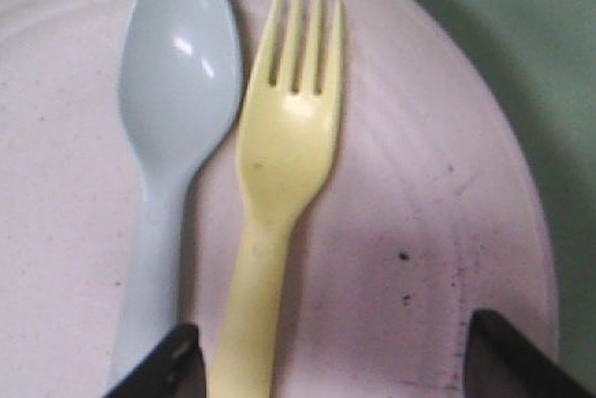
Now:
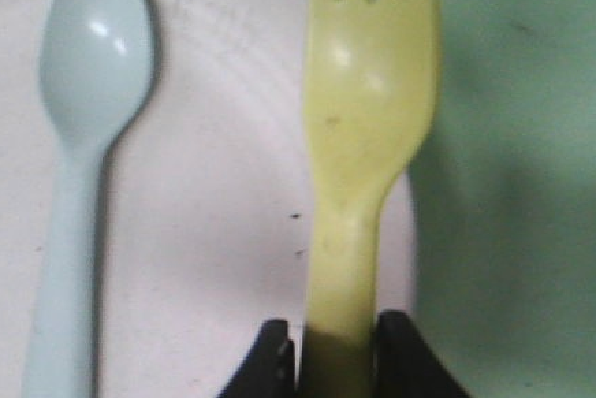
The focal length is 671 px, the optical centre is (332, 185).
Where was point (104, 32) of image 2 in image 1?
[190, 51]
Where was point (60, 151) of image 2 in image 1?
[142, 180]
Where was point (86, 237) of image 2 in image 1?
[169, 275]
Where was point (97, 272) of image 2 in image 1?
[180, 311]
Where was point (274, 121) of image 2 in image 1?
[373, 146]
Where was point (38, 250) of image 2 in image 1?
[117, 285]
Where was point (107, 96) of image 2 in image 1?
[192, 120]
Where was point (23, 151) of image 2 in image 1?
[101, 177]
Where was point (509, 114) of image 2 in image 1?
out of view
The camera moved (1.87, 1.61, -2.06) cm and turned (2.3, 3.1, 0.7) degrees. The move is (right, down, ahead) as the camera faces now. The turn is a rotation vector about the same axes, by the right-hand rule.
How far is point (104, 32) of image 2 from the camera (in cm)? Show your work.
Same point in image 1: (190, 51)
Lens distortion: small
Without the rotation = (190, 51) rotated by (-2.3, -3.1, -0.7) degrees = (151, 79)
Disparity in x = 151 - 104 = 47 px
Pixels from centre = 151 - 332 = -181 px
Depth = (focal length · move right - pixels from centre · move ahead) / disparity = (671 · 1.87 - (-181) · (-2.06)) / 47 = (1254.77 - 372.86) / 47 = 881.91 / 47 = 18.8 cm
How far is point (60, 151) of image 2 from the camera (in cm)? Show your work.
Same point in image 1: (142, 180)
Lens distortion: small
Without the rotation = (142, 180) rotated by (-2.3, -3.1, -0.7) degrees = (102, 210)
Disparity in y = 210 - 151 = 59 px
Pixels from centre = 210 - 185 = 25 px
Depth = (focal length · move down - pixels from centre · move ahead) / disparity = (671 · 1.61 - 25 · (-2.06)) / 59 = (1080.31 - (-51.5)) / 59 = 1131.81 / 59 = 19.2 cm
